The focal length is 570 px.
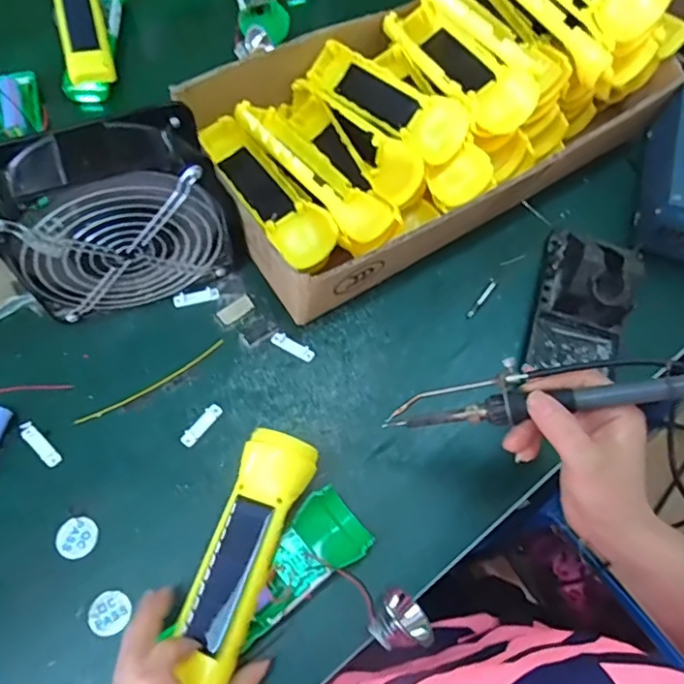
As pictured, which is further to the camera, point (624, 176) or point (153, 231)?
point (624, 176)

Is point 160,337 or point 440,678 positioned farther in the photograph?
point 160,337

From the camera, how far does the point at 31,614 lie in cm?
38.2

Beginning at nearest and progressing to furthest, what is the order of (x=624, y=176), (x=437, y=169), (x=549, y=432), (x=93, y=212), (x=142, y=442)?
(x=549, y=432), (x=93, y=212), (x=142, y=442), (x=437, y=169), (x=624, y=176)

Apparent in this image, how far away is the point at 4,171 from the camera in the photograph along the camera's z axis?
1.233ft

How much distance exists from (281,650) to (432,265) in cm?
32.8

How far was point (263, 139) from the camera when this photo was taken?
471 millimetres

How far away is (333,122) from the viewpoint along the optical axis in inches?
19.96

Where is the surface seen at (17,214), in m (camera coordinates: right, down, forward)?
(-0.202, -0.079, 0.356)

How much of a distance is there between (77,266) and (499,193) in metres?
0.329

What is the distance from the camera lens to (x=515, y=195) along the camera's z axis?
47.8 centimetres

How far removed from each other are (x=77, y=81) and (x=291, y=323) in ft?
1.122

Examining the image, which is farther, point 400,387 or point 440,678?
point 400,387

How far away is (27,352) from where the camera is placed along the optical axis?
0.459 meters

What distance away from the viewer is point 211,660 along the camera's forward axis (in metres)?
0.341

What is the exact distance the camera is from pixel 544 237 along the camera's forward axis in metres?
0.531

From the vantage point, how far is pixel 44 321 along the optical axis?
1.546 feet

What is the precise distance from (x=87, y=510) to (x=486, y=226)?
418mm

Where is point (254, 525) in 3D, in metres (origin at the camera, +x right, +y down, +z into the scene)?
(-0.057, 0.120, 0.373)

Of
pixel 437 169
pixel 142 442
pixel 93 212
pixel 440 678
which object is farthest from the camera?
pixel 437 169

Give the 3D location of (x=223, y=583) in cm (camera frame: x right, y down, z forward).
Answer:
(-7.5, 15.3, 36.2)

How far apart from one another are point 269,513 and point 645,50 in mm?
483

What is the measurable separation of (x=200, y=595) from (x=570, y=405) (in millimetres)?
259
